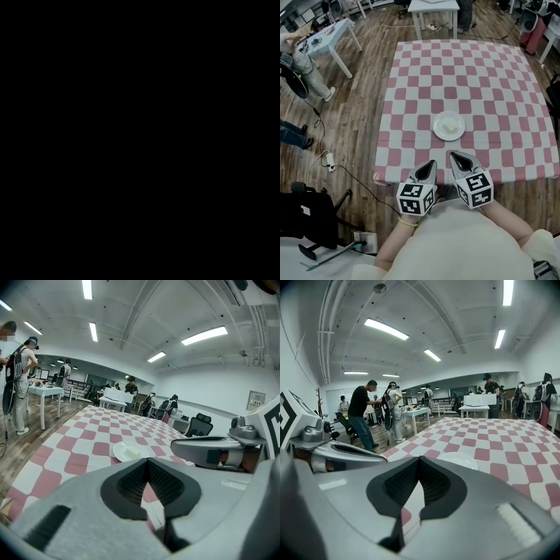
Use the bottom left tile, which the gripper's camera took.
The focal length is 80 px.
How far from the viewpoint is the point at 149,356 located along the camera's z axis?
12.188ft

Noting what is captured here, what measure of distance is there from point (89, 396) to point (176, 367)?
4.69 metres

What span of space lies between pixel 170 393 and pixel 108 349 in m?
3.90

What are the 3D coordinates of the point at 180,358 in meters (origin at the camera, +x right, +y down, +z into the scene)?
(1.725, -2.663, 2.823)

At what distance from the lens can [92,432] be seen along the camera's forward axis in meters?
0.39

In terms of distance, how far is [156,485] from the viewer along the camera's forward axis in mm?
85

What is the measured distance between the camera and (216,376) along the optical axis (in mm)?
1859

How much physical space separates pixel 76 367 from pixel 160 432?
5.75 m

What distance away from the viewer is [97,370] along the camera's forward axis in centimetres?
423.3

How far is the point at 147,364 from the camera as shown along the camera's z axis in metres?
4.34

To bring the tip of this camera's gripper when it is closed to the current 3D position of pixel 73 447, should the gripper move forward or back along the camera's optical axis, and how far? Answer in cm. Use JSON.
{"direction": "forward", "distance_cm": 14.1}

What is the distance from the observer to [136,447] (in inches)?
14.86

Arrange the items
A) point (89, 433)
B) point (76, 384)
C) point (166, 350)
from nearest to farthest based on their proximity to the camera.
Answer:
1. point (89, 433)
2. point (166, 350)
3. point (76, 384)

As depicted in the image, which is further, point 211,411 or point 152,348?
point 152,348

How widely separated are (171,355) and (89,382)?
4705mm

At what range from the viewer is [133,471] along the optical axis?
0.248 ft

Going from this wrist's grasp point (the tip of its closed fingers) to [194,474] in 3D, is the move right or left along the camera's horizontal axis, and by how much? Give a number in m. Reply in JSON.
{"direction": "right", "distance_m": 0.034}

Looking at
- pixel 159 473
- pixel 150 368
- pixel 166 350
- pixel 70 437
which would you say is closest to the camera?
pixel 159 473

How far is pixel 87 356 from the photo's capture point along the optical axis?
10.367ft

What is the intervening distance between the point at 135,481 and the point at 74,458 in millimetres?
247

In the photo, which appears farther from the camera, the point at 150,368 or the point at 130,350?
the point at 150,368

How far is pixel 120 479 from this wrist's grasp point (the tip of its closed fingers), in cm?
6.1

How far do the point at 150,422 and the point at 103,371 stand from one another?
5.13 metres

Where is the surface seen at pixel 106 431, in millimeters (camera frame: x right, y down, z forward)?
(-187, 65, 442)

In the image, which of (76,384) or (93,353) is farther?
(76,384)

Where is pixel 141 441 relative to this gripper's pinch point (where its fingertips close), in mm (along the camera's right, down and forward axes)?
(-7, 71, 341)

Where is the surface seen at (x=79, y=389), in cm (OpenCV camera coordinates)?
(-327.3, -162.2, 378.9)
